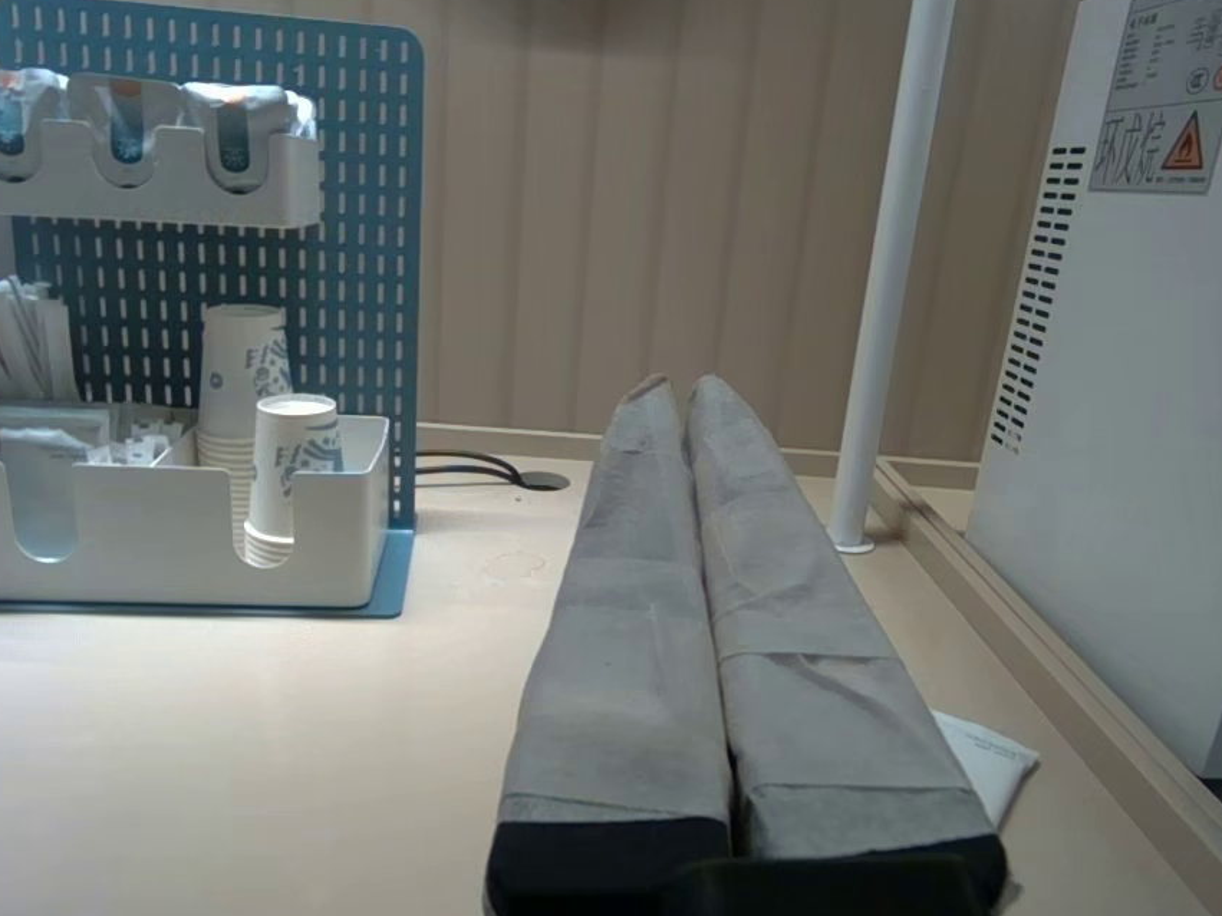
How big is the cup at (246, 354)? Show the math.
Actual size ≈ 9.7 cm
Edge pixels: (243, 442), (248, 305)
Apparent size = √((248 − 243)² + (442 − 305)²) = 137 px
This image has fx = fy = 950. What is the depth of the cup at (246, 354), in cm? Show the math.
Distance = focal length × actual size / apparent size = 950 × 9.7 / 137 = 67.3 cm
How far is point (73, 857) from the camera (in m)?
0.418
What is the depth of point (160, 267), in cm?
70.0
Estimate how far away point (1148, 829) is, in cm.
49.4
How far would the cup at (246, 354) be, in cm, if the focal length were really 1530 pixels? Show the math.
Distance = focal length × actual size / apparent size = 1530 × 9.7 / 137 = 108.3 cm
